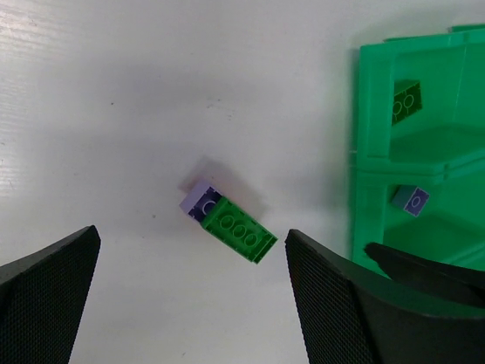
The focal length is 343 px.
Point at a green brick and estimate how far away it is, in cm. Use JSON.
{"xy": [405, 101], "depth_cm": 34.7}
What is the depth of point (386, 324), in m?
0.067
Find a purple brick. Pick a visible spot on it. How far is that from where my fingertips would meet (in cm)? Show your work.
Where the fingertips would meet: pixel (191, 233), depth ≈ 14.9 cm
Purple brick: pixel (413, 201), depth ≈ 40.1 cm
Ahead = object depth - fingertip depth = 40.1 - 14.9 = 25.2 cm
Right of the fingertips ≈ 25.4 cm
Down from the fingertips ≈ -0.7 cm
Straight-line distance = √(ahead² + right² + down²) = √(25.2² + 25.4² + (-0.7)²) = 35.8 cm
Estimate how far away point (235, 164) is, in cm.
32.6
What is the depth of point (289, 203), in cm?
36.5
